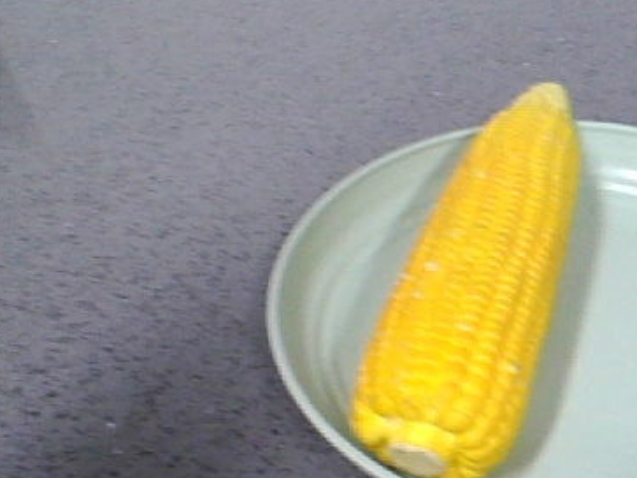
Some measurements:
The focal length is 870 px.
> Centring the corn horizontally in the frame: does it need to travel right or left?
Left.
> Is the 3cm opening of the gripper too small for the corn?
Yep.
